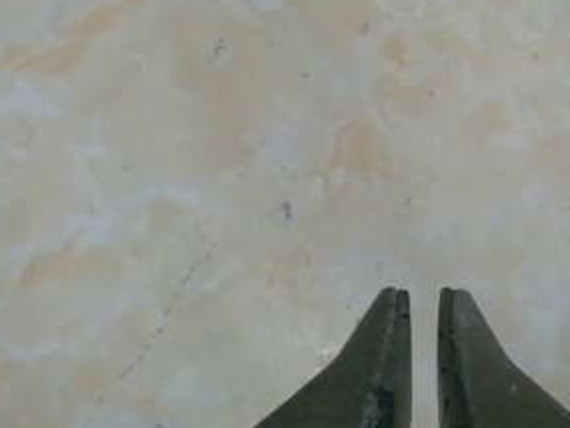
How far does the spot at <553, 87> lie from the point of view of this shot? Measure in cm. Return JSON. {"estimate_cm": 36.3}
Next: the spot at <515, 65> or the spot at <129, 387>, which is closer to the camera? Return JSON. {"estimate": "spot at <129, 387>"}
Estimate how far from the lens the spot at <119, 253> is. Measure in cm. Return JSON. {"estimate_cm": 28.8}
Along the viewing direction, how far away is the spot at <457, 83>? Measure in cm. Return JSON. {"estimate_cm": 34.7}
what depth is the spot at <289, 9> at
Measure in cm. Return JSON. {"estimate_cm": 33.3}
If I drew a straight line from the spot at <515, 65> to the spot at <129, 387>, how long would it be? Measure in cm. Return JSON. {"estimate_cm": 20.4}
